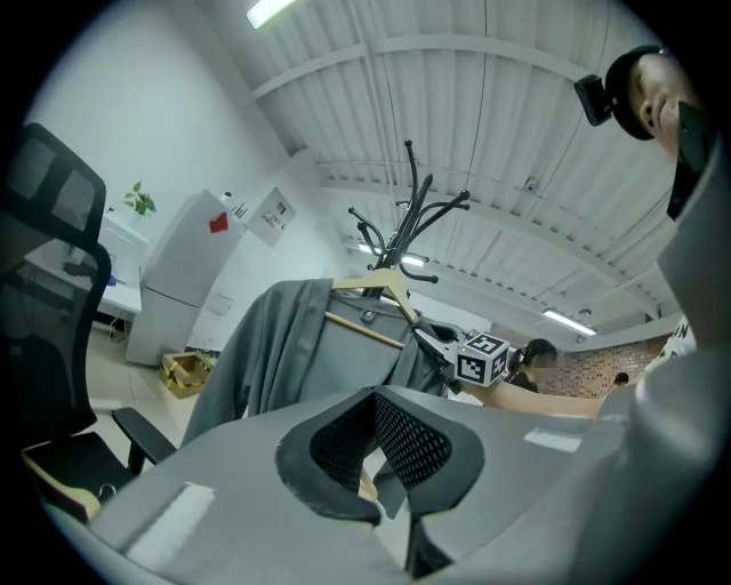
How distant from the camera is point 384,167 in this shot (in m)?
1.702

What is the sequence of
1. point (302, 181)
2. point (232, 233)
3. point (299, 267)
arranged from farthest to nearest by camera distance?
point (299, 267), point (302, 181), point (232, 233)

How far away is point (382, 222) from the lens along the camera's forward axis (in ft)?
8.780

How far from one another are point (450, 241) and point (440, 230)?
0.257m

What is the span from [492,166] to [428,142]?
61.1 cm

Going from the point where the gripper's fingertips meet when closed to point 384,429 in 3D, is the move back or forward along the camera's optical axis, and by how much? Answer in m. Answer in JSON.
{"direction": "back", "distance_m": 0.021}

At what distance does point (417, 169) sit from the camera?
155.3 cm

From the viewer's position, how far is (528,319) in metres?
2.643

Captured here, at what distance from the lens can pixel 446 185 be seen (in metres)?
1.567

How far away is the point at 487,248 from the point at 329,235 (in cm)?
253.4

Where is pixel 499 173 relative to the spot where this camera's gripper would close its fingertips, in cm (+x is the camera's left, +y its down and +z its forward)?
(-116.8, -113.8, 101.9)

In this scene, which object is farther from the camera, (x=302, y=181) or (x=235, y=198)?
(x=302, y=181)

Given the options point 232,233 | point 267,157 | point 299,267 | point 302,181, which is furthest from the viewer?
point 299,267

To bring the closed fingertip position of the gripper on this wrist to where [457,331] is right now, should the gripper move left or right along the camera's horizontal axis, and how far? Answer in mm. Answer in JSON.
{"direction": "right", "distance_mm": 189}

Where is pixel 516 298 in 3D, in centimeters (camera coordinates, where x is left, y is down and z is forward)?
(-258.2, 8.2, 245.6)

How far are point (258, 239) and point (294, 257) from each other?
673 millimetres

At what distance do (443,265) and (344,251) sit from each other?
6.689ft

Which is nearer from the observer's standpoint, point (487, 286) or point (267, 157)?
point (267, 157)

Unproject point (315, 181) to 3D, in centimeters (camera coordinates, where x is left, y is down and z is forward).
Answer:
(74.6, -161.4, 214.9)

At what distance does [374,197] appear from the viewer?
2.204 meters

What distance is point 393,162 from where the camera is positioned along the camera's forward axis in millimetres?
1565

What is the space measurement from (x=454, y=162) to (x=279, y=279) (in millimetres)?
2487

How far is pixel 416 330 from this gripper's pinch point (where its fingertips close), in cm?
27.5

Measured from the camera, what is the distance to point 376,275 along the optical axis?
0.385 m

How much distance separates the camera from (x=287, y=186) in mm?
1789

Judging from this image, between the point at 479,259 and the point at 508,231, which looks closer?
the point at 508,231

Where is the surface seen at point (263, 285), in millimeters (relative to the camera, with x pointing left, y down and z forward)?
(1352, -117, 2026)
